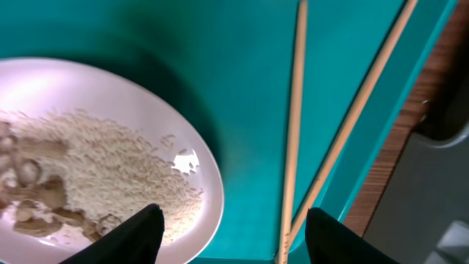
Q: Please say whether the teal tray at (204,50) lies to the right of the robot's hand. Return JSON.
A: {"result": false}
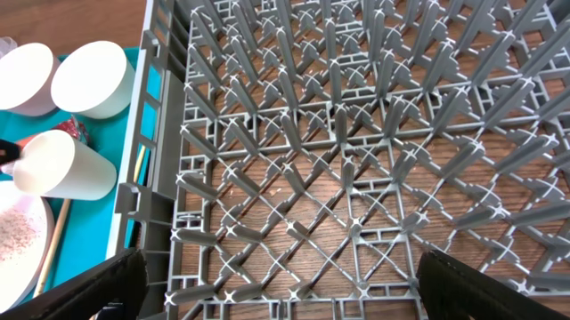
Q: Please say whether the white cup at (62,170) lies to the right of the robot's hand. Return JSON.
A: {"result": false}
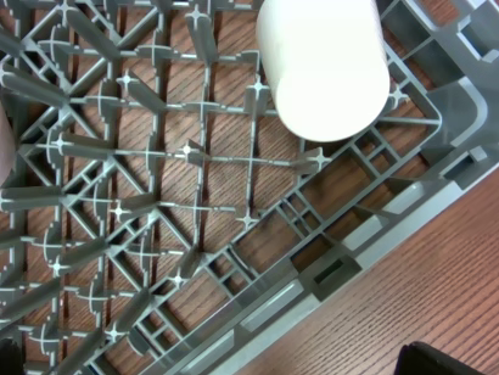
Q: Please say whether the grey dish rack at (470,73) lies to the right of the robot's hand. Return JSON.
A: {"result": true}
